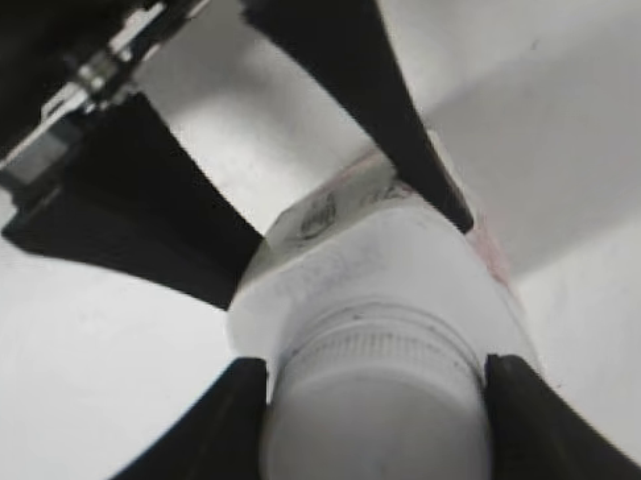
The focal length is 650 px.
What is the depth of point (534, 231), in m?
0.220
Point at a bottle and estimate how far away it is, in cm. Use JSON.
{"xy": [376, 311], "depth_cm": 11.3}
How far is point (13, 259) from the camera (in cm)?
23.6
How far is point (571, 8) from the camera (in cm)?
19.8
